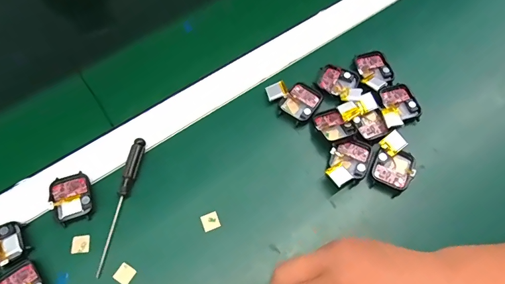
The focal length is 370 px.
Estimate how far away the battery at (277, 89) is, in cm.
40.1
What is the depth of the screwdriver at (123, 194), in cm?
35.2
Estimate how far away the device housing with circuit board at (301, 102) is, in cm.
40.1
